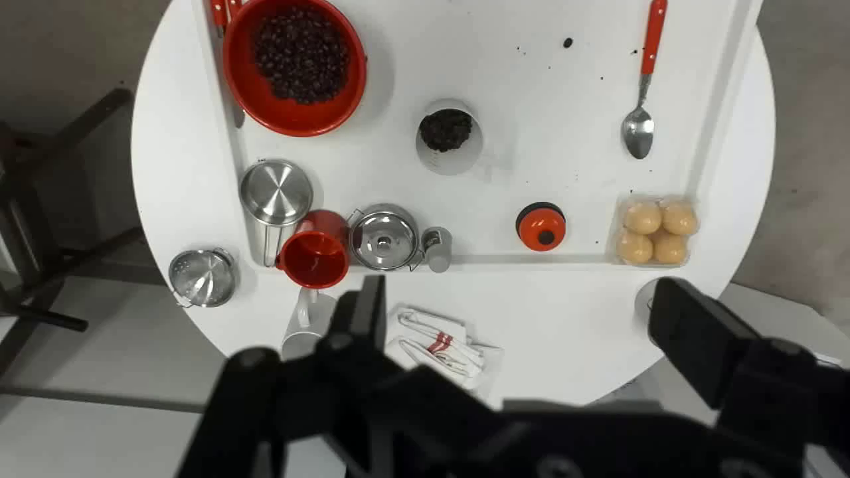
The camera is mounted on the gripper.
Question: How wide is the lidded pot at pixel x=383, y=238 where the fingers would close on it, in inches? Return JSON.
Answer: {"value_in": 3.9}

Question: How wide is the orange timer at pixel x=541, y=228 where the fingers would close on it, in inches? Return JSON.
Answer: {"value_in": 2.7}

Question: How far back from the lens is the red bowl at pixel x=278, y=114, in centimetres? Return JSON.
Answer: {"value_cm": 62.6}

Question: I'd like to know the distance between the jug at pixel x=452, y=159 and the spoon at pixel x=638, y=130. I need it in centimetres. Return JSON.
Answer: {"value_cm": 24.6}

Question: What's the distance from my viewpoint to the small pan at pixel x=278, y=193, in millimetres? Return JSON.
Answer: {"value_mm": 693}

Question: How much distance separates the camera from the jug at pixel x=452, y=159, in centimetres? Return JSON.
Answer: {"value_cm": 67.2}

